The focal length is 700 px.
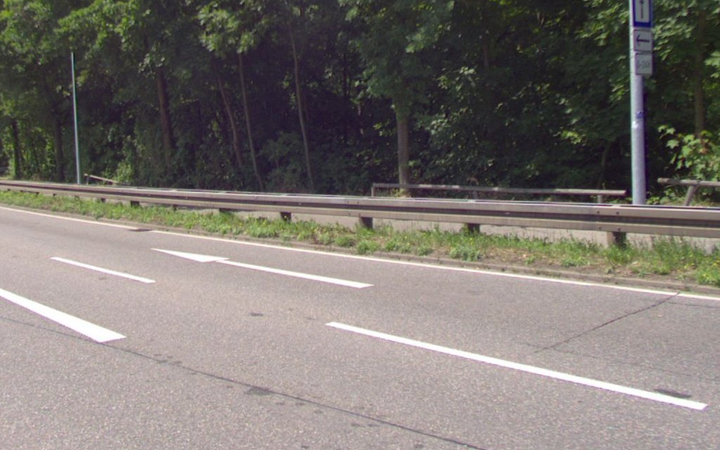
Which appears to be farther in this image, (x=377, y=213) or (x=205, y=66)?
(x=205, y=66)

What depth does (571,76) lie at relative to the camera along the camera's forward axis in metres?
15.4

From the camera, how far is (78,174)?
94.0ft

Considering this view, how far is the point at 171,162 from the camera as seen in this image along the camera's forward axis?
2255 cm

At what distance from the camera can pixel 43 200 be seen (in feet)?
70.0

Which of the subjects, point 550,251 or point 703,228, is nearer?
point 703,228

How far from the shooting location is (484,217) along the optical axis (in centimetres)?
1006

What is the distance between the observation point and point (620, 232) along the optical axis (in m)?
9.02

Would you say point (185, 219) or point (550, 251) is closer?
point (550, 251)

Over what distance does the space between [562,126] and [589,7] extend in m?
2.54

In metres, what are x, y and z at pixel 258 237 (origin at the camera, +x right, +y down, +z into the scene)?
(-1.83, 0.23, 12.47)

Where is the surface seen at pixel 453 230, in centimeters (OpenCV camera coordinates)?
(155, 8, 1238)

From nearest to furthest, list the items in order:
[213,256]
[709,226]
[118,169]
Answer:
1. [709,226]
2. [213,256]
3. [118,169]

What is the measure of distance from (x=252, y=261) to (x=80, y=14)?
10.5 m

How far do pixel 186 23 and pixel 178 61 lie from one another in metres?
0.96

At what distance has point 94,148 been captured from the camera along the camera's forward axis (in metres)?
27.6

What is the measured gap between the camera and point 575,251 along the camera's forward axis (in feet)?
30.3

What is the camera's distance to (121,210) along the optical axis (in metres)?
16.9

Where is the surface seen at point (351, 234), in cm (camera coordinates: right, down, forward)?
(-17, 15, 1179)

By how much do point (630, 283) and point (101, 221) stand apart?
12588 millimetres

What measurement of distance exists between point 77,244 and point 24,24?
14448 mm

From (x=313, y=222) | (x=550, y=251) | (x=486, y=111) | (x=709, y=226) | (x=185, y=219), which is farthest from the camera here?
(x=486, y=111)

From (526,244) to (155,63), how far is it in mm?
12552
